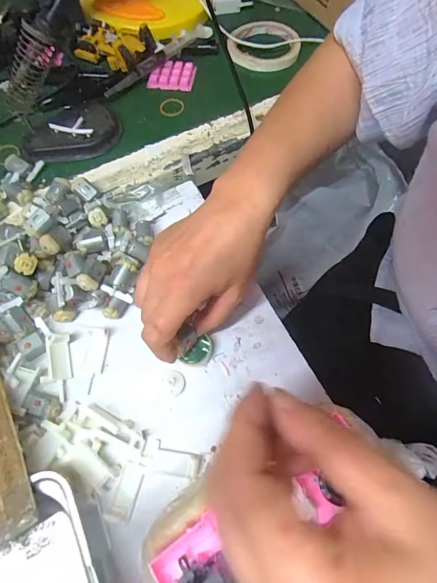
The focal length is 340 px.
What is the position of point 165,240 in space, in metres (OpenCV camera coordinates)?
(-0.042, -0.040, 0.267)

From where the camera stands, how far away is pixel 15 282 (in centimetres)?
30.7

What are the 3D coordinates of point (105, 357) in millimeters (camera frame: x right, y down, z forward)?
(-105, 61, 318)

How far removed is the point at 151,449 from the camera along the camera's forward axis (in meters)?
0.285

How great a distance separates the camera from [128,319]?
12.93 inches

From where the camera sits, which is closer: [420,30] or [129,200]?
[420,30]

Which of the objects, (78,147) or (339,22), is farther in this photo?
(78,147)

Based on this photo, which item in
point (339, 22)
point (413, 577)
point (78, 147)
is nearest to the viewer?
point (413, 577)

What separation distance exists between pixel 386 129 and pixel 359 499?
0.279m

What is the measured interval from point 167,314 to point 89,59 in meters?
0.430

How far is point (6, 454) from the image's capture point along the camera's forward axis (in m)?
0.247

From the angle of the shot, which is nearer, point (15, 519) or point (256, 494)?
point (256, 494)

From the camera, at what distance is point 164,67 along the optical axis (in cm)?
45.7

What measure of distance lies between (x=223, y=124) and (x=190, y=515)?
0.395 metres

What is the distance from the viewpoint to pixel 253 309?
33.0cm

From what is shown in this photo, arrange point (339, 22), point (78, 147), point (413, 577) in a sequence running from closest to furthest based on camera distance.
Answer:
point (413, 577) < point (339, 22) < point (78, 147)

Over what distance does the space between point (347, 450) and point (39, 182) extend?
407 millimetres

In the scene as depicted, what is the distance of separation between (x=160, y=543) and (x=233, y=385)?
12.5 centimetres

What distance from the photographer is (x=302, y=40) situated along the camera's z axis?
0.470 metres

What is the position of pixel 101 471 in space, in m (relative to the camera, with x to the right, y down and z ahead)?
(-0.090, 0.138, 0.264)

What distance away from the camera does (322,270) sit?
2.976 ft

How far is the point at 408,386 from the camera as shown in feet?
1.132

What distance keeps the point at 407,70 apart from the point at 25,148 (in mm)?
391
